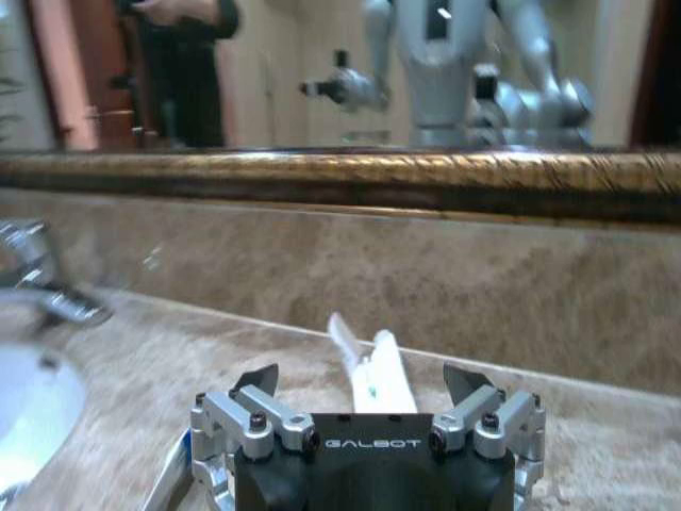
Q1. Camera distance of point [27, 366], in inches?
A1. Roughly 17.5in.

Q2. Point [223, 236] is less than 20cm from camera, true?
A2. no

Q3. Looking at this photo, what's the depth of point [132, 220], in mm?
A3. 532mm or so.

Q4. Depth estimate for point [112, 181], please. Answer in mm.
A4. It's about 520mm away.

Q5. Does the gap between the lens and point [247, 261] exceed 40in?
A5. no

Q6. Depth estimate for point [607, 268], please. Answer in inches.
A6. Close to 12.9in.

